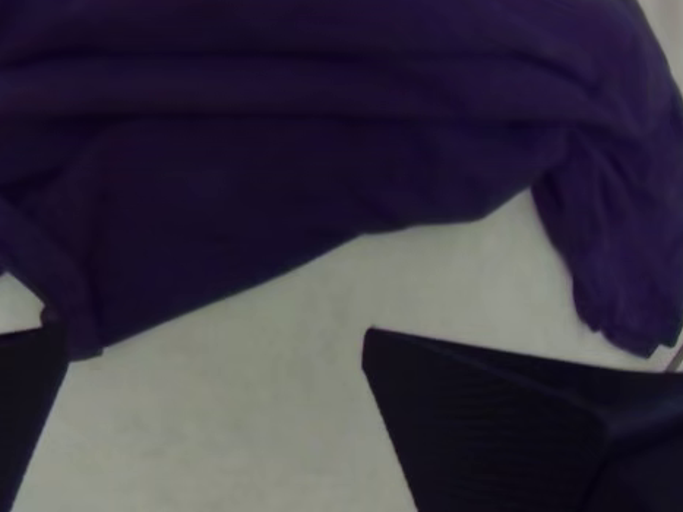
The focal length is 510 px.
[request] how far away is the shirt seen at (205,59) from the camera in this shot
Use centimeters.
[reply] About 17.3 centimeters.
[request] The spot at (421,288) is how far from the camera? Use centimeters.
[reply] About 25.1 centimeters.
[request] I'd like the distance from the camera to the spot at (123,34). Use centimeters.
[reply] About 15.4 centimeters.
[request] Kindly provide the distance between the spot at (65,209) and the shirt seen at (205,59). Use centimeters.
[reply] About 7.9 centimeters.
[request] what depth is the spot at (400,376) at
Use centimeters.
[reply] About 10.0 centimeters.
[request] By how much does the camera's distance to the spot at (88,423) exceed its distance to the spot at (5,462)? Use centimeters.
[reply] About 12.6 centimeters.
